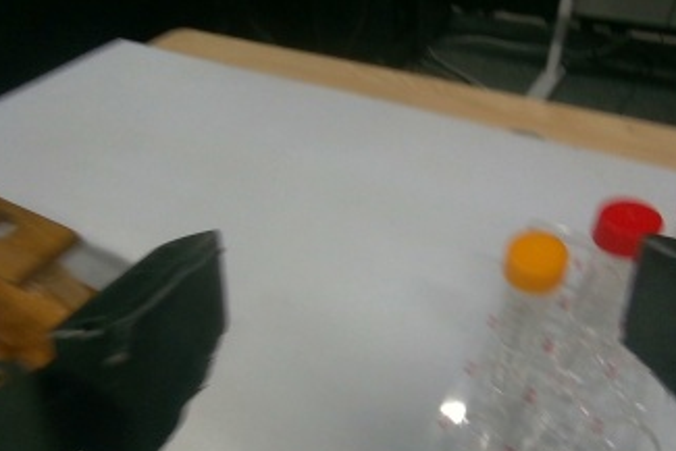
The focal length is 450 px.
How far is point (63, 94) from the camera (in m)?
0.515
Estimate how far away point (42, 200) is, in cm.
38.2
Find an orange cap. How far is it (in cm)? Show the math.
Location: (535, 264)
Edge pixels: (536, 231), (536, 292)
Apparent size = 292 − 231 = 61 px
True size ≈ 2.1 cm
Distance = focal length × true size / apparent size = 450 × 2.1 / 61 = 15.5 cm
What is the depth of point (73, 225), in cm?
35.7
